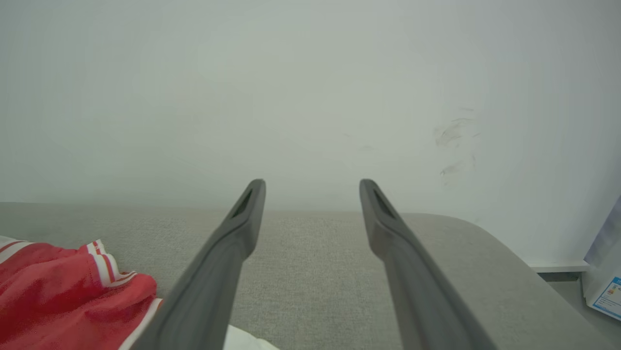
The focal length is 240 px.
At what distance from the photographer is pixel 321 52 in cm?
48.6

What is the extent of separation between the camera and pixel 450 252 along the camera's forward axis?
0.34 m

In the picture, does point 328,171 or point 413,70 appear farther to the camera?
point 328,171

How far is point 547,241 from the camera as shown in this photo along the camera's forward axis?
67.3 cm

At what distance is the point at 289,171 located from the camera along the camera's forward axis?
58.7cm

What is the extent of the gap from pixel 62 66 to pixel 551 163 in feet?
3.91

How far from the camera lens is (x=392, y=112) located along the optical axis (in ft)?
1.74

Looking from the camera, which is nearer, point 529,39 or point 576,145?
point 529,39

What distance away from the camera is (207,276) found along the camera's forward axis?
6.7cm

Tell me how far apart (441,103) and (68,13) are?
0.82 metres

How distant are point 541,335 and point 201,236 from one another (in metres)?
0.41

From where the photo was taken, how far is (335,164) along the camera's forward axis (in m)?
0.58

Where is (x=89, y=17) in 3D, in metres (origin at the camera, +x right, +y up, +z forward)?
(-0.463, 0.322, 0.459)

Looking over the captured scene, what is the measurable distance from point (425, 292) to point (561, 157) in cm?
79.4

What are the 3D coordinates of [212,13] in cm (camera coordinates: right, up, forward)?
(-19.7, 31.7, 46.1)

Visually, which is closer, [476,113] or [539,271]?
[476,113]

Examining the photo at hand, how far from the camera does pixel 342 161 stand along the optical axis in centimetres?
57.6

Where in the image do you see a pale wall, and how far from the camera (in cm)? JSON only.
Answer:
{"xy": [291, 96], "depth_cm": 51.9}
